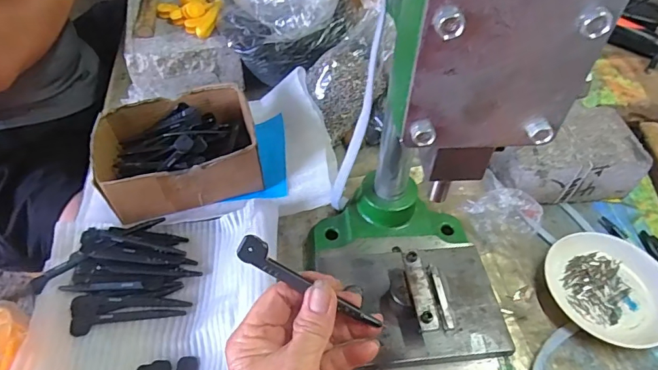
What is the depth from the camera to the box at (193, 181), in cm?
50.9
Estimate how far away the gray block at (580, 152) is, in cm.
52.8
